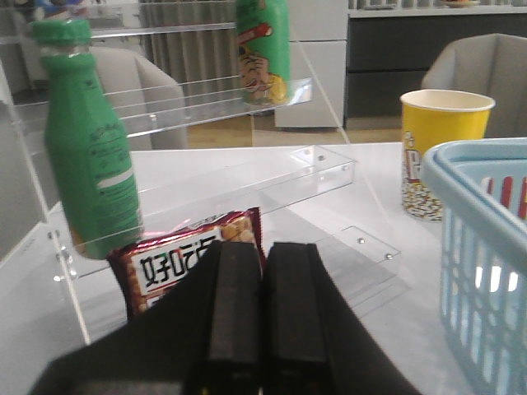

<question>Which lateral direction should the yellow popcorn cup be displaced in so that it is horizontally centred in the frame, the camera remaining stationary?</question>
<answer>Left.</answer>
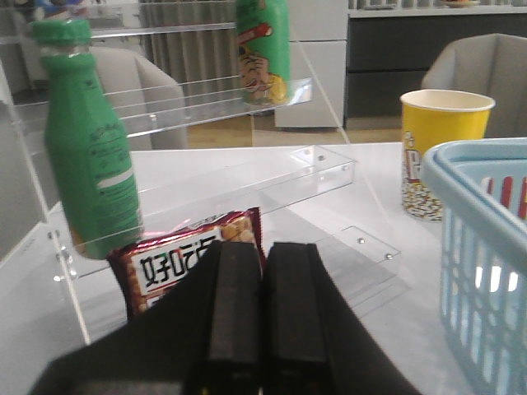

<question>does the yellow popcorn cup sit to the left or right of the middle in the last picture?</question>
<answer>Right.</answer>
